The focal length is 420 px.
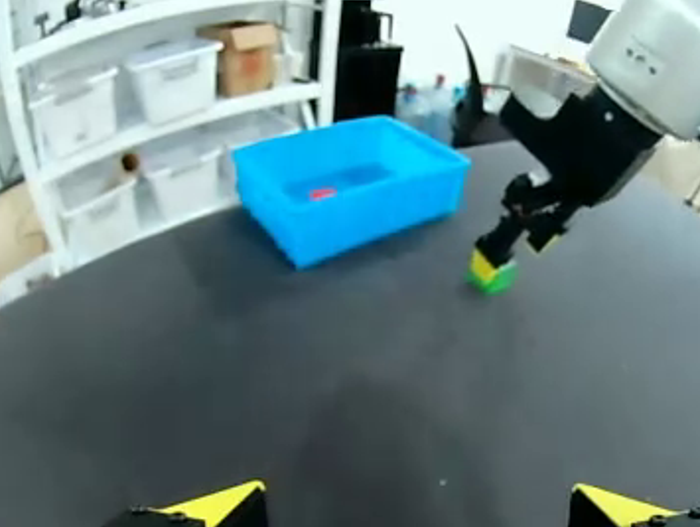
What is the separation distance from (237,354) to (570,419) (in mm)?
276

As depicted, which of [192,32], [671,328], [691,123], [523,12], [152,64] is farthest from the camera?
[523,12]

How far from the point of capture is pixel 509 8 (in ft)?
7.339

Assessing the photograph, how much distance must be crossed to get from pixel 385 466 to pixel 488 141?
1512 mm

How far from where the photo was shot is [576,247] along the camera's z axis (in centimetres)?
46.7

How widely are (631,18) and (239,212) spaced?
0.441m

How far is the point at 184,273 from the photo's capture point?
406 millimetres

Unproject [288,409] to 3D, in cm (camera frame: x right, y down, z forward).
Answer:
(-4.7, 10.4, 28.8)

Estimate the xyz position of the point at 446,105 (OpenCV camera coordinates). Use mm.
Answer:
(475, -850, 2056)

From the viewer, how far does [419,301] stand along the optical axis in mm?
379

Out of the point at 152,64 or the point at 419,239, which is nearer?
the point at 419,239

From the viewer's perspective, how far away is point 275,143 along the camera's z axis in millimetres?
489

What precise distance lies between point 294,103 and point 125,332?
1.660 meters

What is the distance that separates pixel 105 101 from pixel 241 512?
1.385 meters

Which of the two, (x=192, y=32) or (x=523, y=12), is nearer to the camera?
(x=192, y=32)

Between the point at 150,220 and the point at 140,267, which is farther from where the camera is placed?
the point at 150,220

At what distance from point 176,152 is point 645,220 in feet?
5.012

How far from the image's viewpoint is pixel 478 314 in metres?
0.366

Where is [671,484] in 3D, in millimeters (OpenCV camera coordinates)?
(253, 168, 221)

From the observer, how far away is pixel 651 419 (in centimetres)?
27.2

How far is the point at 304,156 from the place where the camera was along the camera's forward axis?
1.720ft

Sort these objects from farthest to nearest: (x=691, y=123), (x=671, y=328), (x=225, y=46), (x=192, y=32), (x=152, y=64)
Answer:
(x=192, y=32)
(x=225, y=46)
(x=152, y=64)
(x=671, y=328)
(x=691, y=123)

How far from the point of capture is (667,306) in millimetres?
391
